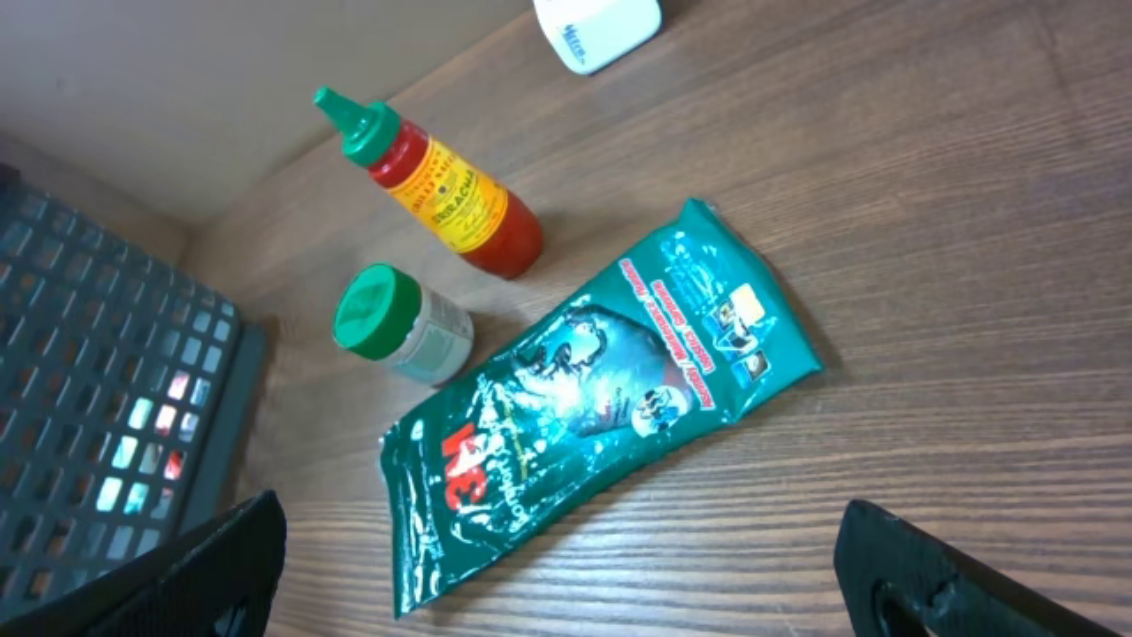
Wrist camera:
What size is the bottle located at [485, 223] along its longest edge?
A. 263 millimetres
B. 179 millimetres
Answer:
B. 179 millimetres
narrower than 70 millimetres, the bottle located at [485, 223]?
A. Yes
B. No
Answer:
A. Yes
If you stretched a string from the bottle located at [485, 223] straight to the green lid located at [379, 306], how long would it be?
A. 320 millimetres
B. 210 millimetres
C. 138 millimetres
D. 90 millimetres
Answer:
D. 90 millimetres
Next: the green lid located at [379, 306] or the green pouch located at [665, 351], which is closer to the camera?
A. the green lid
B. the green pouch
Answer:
B. the green pouch
